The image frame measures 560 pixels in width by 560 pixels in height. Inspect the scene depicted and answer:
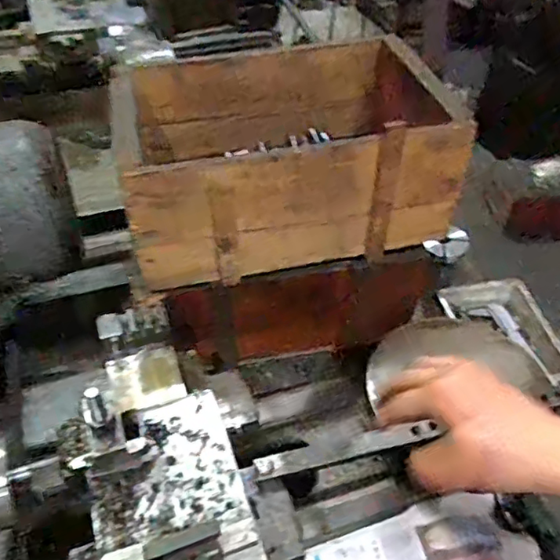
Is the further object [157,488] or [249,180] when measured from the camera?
[249,180]

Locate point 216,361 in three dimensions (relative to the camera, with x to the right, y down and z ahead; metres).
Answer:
(-0.079, 0.101, 0.694)

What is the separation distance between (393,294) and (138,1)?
86.3 centimetres

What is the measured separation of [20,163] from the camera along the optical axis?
61.4 centimetres

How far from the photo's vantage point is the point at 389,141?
55.6 cm

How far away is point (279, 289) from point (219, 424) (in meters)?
0.28

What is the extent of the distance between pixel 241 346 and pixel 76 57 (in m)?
0.75

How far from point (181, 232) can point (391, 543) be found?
37.8 cm

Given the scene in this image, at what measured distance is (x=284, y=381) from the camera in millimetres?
749

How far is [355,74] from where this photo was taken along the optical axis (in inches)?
28.11

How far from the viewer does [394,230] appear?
63.2cm

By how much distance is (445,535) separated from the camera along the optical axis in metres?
0.57

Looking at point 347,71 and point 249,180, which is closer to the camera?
point 249,180

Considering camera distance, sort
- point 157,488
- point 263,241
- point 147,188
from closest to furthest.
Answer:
point 157,488 → point 147,188 → point 263,241

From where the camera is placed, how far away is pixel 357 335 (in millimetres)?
770

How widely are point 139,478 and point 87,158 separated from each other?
90.7 cm

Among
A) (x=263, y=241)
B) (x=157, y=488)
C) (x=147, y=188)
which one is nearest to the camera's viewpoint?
(x=157, y=488)

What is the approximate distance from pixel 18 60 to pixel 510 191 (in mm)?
1753

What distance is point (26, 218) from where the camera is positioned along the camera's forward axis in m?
0.63

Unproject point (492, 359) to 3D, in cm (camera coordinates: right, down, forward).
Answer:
(23.3, 8.7, 61.6)

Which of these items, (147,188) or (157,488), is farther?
(147,188)

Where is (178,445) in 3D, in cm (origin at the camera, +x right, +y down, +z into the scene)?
(-8.3, 13.5, 45.9)

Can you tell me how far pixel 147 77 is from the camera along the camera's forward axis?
660 millimetres
